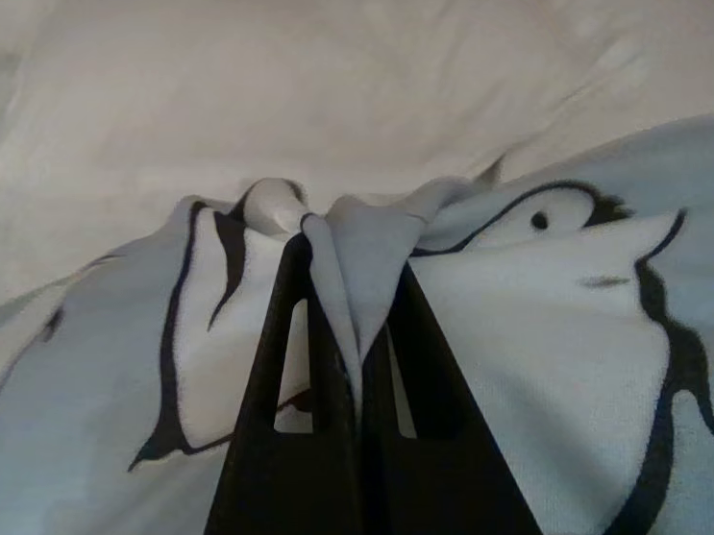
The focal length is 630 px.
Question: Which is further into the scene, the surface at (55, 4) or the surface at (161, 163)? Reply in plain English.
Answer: The surface at (55, 4) is farther.

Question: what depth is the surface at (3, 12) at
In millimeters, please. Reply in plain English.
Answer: Its depth is about 822 millimeters.

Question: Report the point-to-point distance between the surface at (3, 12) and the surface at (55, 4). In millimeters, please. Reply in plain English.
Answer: 76 millimeters or so.

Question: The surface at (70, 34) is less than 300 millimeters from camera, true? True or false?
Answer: False.

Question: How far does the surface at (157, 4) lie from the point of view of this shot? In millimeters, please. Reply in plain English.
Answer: About 766 millimeters.

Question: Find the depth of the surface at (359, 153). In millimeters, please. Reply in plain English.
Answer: 746 millimeters.

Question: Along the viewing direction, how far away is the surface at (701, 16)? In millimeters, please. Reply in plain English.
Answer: Approximately 836 millimeters.

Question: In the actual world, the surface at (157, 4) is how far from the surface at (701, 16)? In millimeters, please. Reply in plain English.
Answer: roughly 681 millimeters

